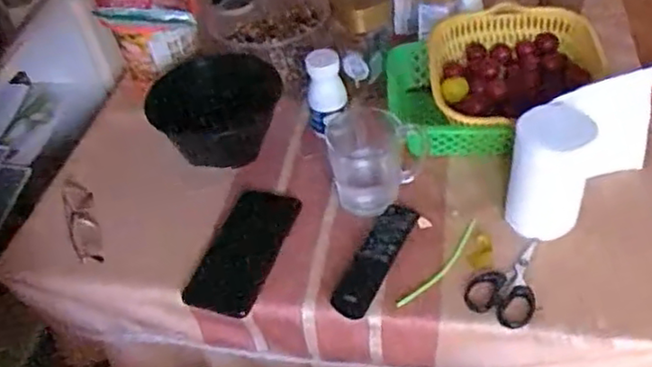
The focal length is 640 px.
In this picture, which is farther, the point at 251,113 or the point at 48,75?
the point at 48,75

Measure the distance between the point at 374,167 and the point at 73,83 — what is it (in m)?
0.591

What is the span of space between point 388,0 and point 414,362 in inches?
16.66

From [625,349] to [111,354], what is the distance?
564 millimetres

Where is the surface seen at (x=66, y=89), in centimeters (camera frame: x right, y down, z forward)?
(-42.5, -15.4, 104.3)

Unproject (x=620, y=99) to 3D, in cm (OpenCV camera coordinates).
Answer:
(30.8, -8.8, 66.6)

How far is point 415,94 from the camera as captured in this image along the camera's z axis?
0.847 meters

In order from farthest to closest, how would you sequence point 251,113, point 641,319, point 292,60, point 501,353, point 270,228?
point 292,60 → point 251,113 → point 270,228 → point 501,353 → point 641,319

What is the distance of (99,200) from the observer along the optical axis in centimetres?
75.8

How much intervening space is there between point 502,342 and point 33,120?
29.54 inches

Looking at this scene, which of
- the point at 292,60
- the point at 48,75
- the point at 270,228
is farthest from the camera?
the point at 48,75

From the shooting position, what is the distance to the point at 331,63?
2.466 feet

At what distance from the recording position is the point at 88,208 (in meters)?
0.748

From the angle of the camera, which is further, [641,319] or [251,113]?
[251,113]

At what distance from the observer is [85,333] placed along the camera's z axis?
75.1 centimetres

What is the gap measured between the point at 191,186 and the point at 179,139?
0.222 feet

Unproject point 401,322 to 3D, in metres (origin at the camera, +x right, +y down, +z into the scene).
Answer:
(0.074, 0.136, 0.625)

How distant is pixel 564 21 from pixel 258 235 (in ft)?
1.527

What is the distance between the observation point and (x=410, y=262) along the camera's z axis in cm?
65.8

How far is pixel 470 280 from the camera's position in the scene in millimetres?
637

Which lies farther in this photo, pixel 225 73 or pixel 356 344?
pixel 225 73

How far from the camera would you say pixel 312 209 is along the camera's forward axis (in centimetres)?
72.3

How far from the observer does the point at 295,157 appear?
772 mm
